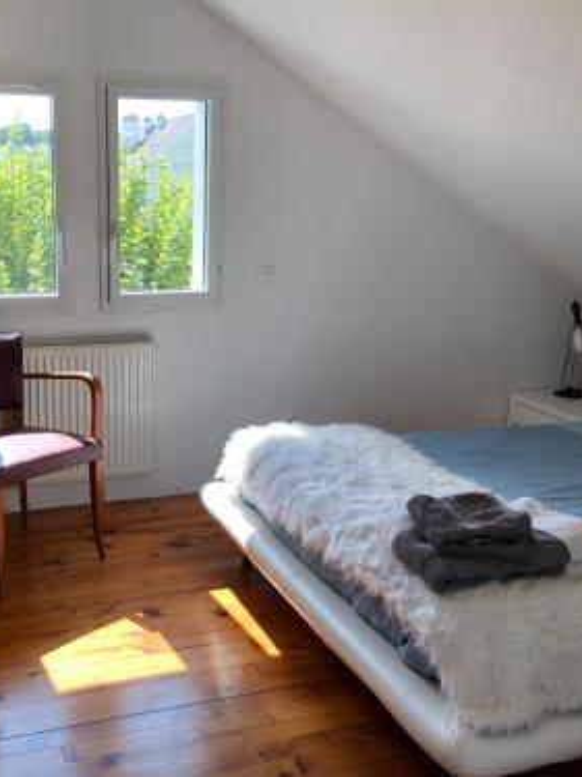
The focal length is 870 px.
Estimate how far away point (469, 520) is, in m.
2.291
